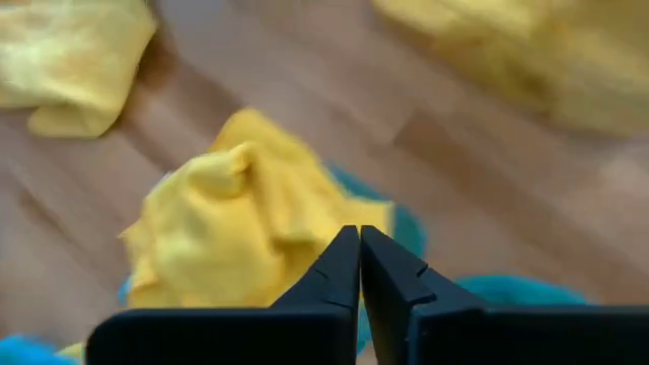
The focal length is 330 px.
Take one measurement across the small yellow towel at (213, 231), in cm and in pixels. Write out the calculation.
Actual size ~ 14.9 cm
Edge pixels: (131, 281), (322, 167)
Apparent size = sqrt((322 - 131)**2 + (281 - 167)**2) = 222 px
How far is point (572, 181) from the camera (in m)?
0.237
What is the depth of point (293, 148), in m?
0.243
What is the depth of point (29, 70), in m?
0.260
